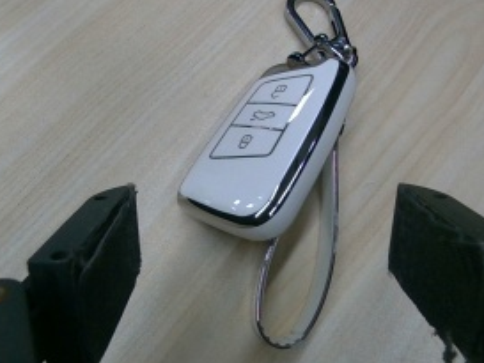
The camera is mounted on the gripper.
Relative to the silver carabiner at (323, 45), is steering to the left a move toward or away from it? away from
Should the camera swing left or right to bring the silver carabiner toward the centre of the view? right
